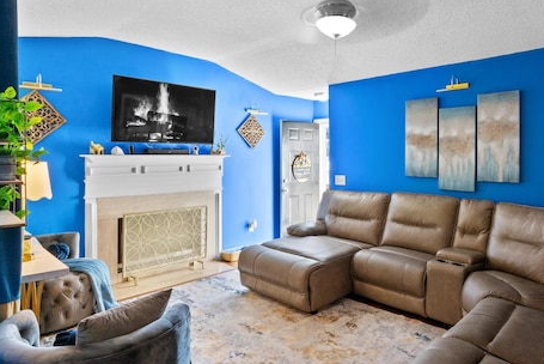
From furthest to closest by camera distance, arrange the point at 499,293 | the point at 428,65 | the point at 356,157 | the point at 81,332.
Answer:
the point at 356,157 > the point at 428,65 > the point at 499,293 > the point at 81,332

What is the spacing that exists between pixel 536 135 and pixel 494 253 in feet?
3.78

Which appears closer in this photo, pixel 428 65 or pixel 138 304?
pixel 138 304

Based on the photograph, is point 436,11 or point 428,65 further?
point 428,65

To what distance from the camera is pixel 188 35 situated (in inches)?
137

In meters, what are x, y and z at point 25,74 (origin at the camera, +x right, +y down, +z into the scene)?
(-2.21, -0.98, 3.41)

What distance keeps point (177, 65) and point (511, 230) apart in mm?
3841

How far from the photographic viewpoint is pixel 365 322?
285 centimetres

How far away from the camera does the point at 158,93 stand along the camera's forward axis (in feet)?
13.0

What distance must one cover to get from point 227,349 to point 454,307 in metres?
1.70

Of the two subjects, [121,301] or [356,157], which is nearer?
[121,301]

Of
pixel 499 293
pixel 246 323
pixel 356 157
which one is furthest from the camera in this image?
pixel 356 157

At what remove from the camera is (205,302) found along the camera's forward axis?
3392 millimetres

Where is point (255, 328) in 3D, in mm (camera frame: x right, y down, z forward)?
(-113, 1139, 2836)

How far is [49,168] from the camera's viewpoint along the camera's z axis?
11.6 feet

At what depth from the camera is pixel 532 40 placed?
2.70m

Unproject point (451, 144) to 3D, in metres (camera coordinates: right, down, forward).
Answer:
(1.86, -0.39, 3.41)

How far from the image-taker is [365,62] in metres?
3.72

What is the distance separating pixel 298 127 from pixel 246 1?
296 centimetres

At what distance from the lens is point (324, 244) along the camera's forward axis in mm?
3521

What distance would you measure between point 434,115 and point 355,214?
138cm

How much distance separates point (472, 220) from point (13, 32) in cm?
339

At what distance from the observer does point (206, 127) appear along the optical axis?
4350 mm
